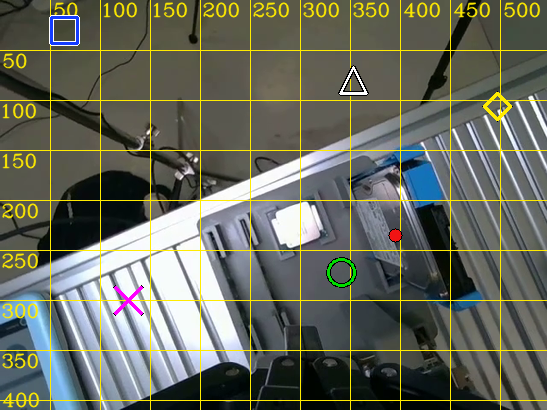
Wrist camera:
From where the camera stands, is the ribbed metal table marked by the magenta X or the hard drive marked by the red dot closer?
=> the hard drive
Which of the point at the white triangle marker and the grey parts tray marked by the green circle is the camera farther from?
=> the point at the white triangle marker
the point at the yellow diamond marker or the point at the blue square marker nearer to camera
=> the point at the yellow diamond marker
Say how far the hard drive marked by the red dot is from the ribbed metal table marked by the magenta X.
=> 29.3 centimeters
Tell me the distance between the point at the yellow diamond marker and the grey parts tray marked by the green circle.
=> 26.4 centimeters
